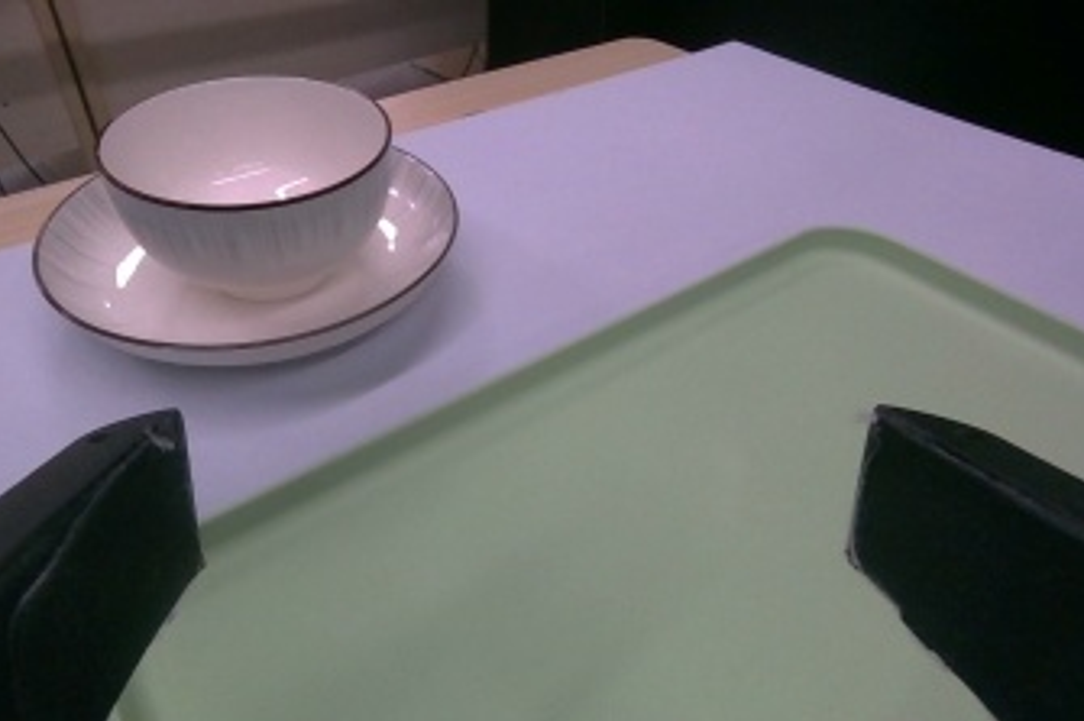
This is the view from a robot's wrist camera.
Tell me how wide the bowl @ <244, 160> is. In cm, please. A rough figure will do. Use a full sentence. The estimated width of the bowl @ <244, 160> is 10 cm.
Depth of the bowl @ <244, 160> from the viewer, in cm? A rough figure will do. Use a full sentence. Measured from the camera, the bowl @ <244, 160> is 33 cm away.
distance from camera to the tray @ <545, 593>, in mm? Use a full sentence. The camera sees the tray @ <545, 593> at a depth of 213 mm.
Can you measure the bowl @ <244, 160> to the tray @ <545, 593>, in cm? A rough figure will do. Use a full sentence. distance from the bowl @ <244, 160> to the tray @ <545, 593> is roughly 24 cm
